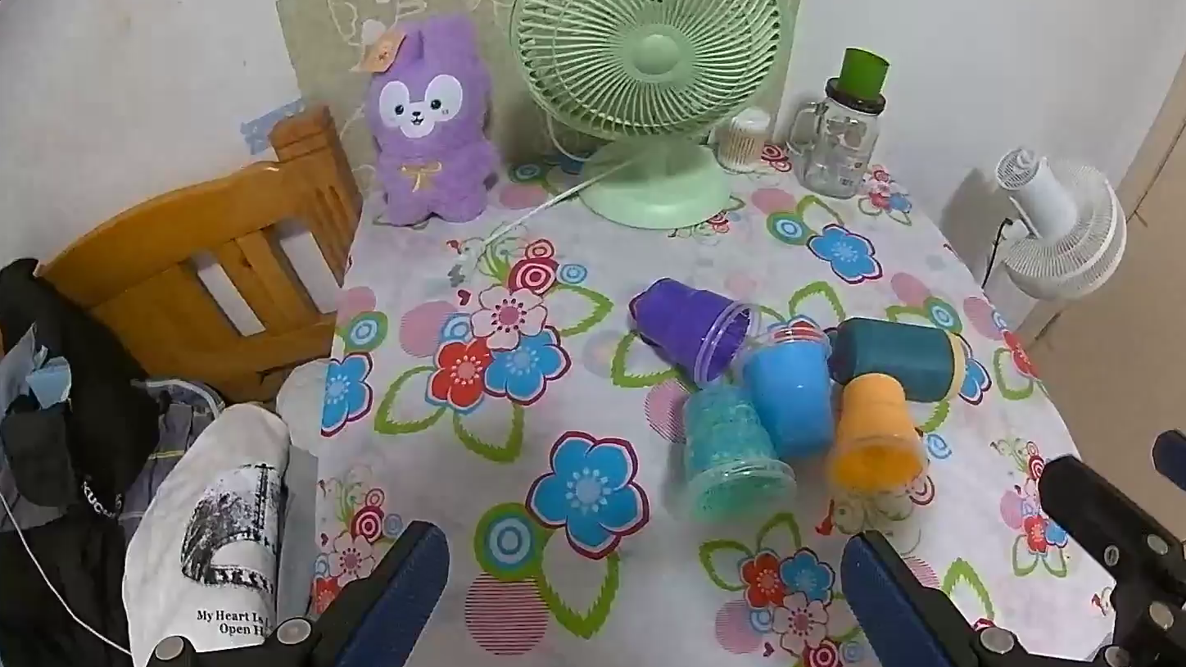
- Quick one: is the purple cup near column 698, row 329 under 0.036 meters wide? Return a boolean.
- False
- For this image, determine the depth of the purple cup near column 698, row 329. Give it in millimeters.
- The purple cup near column 698, row 329 is at a depth of 365 millimeters.
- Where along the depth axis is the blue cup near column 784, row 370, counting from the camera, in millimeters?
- The distance between the lens and the blue cup near column 784, row 370 is 345 millimeters.
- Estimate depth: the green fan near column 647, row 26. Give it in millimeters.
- The camera is separated from the green fan near column 647, row 26 by 292 millimeters.
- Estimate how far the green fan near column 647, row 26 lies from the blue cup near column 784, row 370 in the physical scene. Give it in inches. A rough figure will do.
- Taking depth into account, the blue cup near column 784, row 370 and the green fan near column 647, row 26 are 11 inches apart.
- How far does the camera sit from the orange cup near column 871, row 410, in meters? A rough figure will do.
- The orange cup near column 871, row 410 sits 0.33 meters from the camera.
